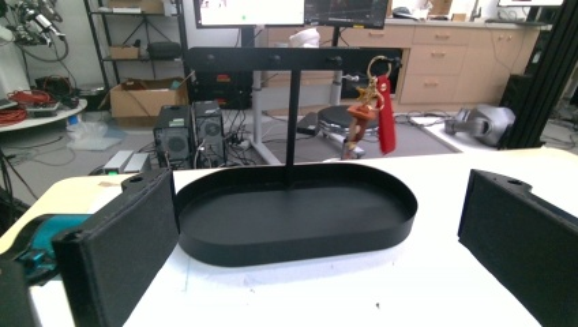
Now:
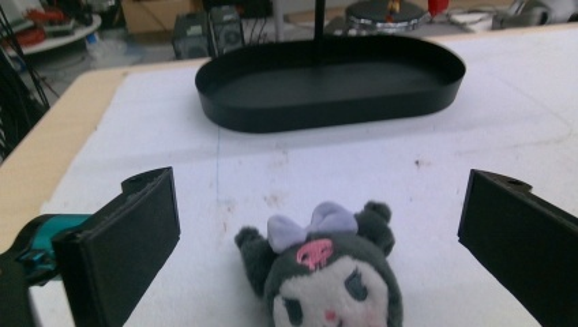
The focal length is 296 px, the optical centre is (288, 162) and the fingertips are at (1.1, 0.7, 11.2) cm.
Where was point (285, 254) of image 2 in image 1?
out of view
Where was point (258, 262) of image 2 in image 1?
out of view
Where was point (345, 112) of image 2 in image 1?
[311, 248]
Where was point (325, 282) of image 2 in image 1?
out of view
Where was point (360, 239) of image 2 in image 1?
out of view
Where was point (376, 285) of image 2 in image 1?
out of view
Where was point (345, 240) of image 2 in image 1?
out of view
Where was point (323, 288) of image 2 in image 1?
out of view
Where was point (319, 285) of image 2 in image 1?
out of view
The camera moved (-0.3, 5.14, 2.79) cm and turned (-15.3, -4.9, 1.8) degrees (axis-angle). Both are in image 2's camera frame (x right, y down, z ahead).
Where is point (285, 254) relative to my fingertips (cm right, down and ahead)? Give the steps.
Match in image 1: out of view, so can't triangulate
Estimated depth ≈ 14.4 cm
Right of the camera = (x - centre x) · depth / focal length = (285 - 288) · 14.4 / 296 = -0.1 cm
Down from the camera = (y - centre y) · depth / focal length = (254 - 162) · 14.4 / 296 = 4.5 cm
From the fingertips = (right, down, depth) - fingertips = (-0.1, 4.5, 14.4) - (1.1, 0.7, 11.2) = (-1.2, 3.8, 3.2) cm
Between the fingers? no
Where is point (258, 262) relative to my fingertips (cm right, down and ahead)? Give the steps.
Match in image 1: out of view, so can't triangulate
Estimated depth ≈ 15.9 cm
Right of the camera = (x - centre x) · depth / focal length = (258 - 288) · 15.9 / 296 = -1.6 cm
Down from the camera = (y - centre y) · depth / focal length = (262 - 162) · 15.9 / 296 = 5.4 cm
From the fingertips = (right, down, depth) - fingertips = (-1.6, 5.4, 15.9) - (1.1, 0.7, 11.2) = (-2.7, 4.7, 4.7) cm
Between the fingers? no
